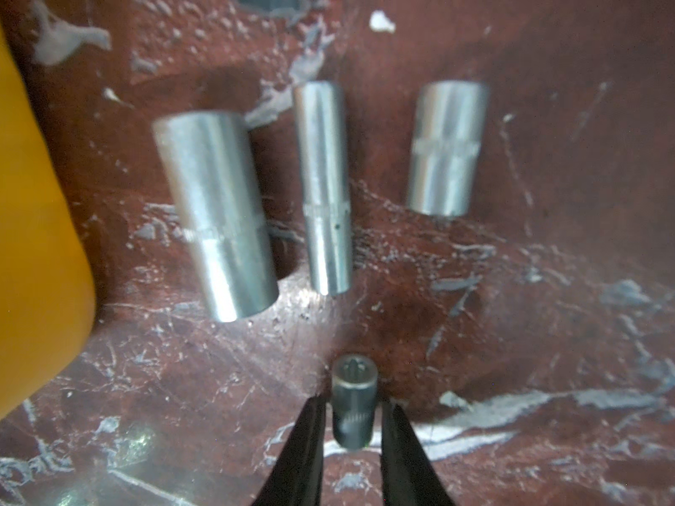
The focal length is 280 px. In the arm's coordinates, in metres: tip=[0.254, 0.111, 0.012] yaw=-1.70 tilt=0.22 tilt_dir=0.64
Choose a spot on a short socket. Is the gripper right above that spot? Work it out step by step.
Short socket: pixel (355, 375)
Where the gripper would land: (352, 411)
Error right in the picture ≈ 0.002 m
Error up in the picture ≈ 0.017 m
Picture right, in the arm's axes = (cos(yaw), sin(yaw)) = (cos(-1.70), sin(-1.70)) = (-0.129, -0.992)
Picture up, in the arm's axes = (-sin(yaw), cos(yaw)) = (0.992, -0.129)
Move = error right × picture right + error up × picture up = 0.002 × (-0.129, -0.992) + 0.017 × (0.992, -0.129) = (0.017, -0.004) m
New position = tip + move = (0.254, 0.111) + (0.017, -0.004) = (0.271, 0.107) m
Distance to move = √(0.017² + (-0.004)²) = 0.017 m
Lined up (within 0.02 m)? 0.017 < 0.02, so yes
